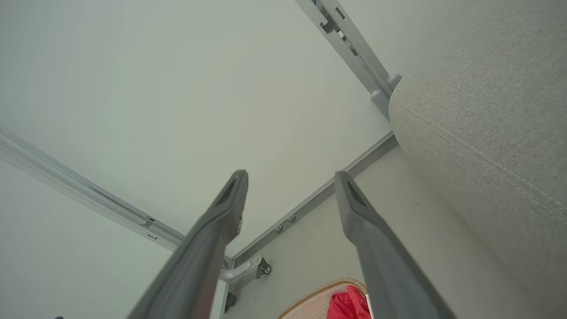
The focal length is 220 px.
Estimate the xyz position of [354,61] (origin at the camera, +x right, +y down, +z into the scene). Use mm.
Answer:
(209, -289, 638)

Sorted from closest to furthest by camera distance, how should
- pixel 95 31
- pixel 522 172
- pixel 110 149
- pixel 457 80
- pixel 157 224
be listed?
pixel 522 172 < pixel 457 80 < pixel 95 31 < pixel 110 149 < pixel 157 224

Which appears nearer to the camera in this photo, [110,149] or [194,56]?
[194,56]

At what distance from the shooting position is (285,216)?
0.907 m

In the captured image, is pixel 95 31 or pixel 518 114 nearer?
pixel 518 114

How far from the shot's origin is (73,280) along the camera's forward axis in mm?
561

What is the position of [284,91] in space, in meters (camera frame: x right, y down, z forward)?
(0.003, -0.209, 0.672)

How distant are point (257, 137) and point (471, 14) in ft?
1.934

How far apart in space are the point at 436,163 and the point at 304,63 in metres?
0.466

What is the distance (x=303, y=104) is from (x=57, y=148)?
86.3cm

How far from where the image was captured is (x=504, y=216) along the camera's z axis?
204mm

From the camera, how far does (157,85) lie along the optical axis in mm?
646

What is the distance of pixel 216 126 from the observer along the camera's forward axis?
2.346ft

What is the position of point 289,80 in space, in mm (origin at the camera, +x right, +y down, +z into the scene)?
(19, -238, 656)

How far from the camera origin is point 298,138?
745 mm

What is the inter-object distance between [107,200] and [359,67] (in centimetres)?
99.4

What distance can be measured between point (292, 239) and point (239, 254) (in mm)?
290

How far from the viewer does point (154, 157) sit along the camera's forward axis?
759mm

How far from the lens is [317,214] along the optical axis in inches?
34.48

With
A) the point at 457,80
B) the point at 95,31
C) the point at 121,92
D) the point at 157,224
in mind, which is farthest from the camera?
the point at 157,224

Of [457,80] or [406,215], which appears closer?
[457,80]

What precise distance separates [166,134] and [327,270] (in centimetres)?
68.1

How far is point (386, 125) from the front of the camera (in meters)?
0.730
